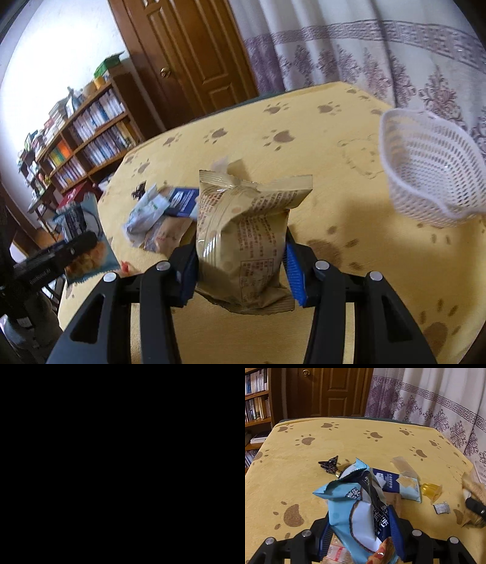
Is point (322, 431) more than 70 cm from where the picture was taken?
nope
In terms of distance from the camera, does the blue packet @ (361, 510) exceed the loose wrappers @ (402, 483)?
nope
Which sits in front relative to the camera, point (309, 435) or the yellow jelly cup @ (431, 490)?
the yellow jelly cup @ (431, 490)
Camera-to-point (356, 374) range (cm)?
100.1 cm
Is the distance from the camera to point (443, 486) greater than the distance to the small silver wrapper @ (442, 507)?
yep
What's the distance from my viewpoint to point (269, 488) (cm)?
21.1 cm
